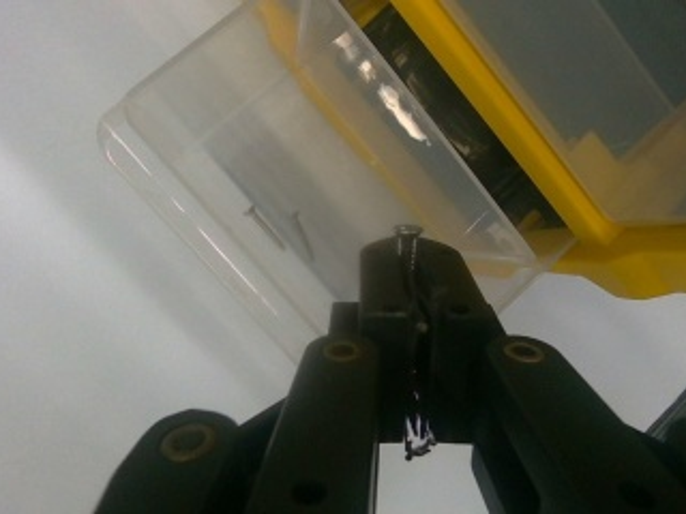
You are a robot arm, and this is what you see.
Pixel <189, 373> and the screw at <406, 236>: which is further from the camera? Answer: Pixel <189, 373> is further away.
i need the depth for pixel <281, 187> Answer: Close to 23.6 centimetres.
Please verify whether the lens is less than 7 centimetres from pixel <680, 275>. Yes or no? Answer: no
